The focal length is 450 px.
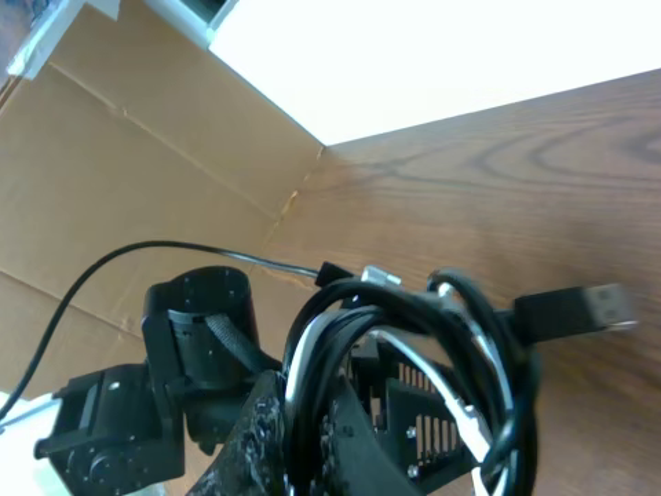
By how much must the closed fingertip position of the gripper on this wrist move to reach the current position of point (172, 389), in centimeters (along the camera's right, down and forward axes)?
(-8.8, 5.2, 17.2)

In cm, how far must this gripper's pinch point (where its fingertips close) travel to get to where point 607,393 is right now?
36.5

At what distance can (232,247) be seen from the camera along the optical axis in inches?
39.88

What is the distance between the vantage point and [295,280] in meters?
0.85

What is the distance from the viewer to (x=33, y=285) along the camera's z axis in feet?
2.67

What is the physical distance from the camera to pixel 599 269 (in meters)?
0.43

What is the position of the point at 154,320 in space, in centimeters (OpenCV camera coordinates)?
(-10.2, 4.2, 25.1)

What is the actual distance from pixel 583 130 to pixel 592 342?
25.9 centimetres

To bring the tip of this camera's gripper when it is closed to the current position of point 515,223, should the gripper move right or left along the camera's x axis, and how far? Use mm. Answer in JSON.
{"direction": "right", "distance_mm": 219}

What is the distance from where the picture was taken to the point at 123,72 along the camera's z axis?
86.2cm

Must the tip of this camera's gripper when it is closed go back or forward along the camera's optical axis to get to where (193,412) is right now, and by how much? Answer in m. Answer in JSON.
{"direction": "forward", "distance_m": 0.183}

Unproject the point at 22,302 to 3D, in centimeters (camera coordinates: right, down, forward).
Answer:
(-59.2, 10.5, 80.6)

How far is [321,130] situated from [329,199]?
201 millimetres

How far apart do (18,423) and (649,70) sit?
664 millimetres

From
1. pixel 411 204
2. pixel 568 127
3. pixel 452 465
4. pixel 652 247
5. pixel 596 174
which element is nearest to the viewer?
pixel 452 465

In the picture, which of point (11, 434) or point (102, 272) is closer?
point (11, 434)

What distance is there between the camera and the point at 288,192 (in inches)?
42.16

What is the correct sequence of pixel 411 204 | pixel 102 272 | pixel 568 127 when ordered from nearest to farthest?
pixel 568 127 < pixel 411 204 < pixel 102 272

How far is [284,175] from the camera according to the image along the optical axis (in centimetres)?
106.3

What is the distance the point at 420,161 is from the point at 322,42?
0.26 metres

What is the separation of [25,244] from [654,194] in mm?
950

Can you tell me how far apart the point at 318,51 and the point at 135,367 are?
24.99 inches

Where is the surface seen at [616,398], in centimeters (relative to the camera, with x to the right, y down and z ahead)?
(22.0, 11.7, 36.4)

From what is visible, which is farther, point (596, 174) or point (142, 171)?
point (142, 171)

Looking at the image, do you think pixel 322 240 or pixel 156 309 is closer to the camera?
pixel 156 309

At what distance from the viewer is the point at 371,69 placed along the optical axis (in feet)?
2.43

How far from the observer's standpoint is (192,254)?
0.96 m
